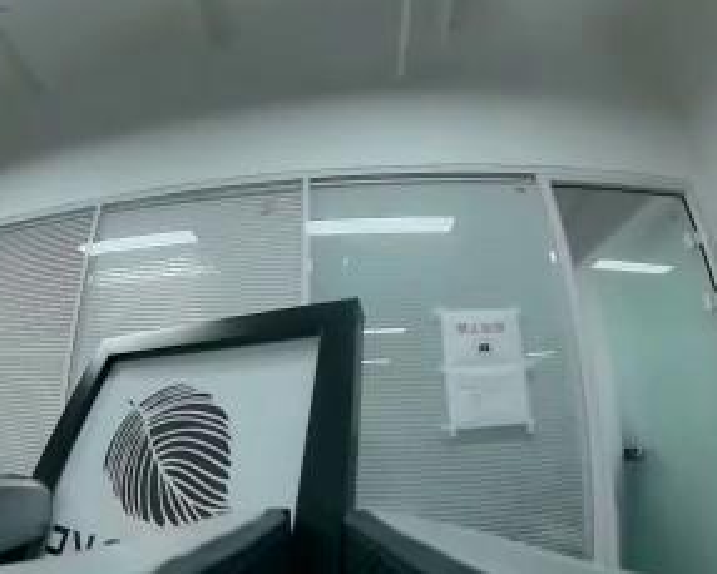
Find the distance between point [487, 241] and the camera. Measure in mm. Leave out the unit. 1635
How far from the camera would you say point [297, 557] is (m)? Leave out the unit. 0.093
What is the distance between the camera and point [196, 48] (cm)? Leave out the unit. 212.1
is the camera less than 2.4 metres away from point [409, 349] Yes
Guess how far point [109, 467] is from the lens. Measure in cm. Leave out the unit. 13.4
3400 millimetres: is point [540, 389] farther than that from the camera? No
